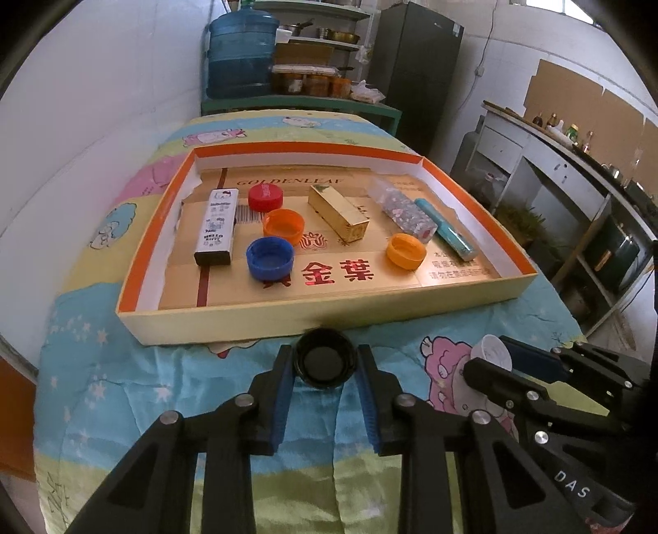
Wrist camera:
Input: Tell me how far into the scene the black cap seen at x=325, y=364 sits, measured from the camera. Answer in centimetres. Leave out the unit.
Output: 11.9
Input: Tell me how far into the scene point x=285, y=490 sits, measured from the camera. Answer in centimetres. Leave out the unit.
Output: 8.3
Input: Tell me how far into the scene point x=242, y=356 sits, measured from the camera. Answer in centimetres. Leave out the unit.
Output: 12.1
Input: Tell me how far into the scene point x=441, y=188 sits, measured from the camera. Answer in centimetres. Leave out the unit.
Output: 27.7
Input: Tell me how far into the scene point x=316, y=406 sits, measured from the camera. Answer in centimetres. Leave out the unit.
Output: 11.2
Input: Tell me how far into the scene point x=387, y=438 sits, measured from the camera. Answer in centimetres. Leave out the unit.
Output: 6.5
